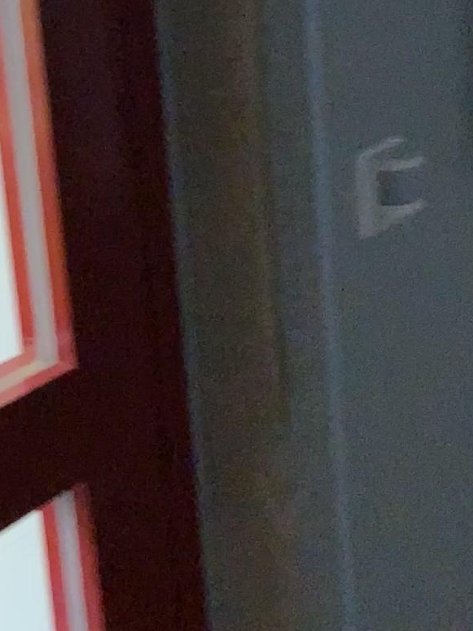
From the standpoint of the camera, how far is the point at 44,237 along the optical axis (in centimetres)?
95

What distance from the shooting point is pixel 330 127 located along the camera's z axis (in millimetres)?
1111

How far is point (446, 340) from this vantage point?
4.51 ft

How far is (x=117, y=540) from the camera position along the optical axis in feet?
3.44

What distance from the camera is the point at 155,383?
1039 millimetres

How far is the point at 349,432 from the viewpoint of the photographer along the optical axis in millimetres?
1205

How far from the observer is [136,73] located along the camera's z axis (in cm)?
97

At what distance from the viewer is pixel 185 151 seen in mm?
1015
